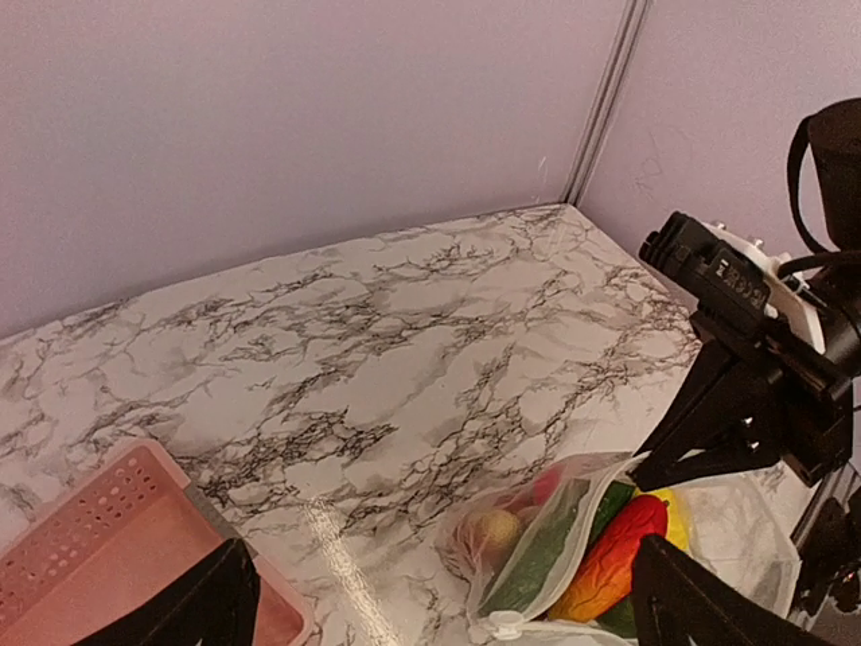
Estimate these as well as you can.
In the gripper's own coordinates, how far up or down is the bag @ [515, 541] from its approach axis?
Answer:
down 5 inches
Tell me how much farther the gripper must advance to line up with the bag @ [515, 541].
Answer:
5 inches
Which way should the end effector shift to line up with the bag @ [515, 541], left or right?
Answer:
right
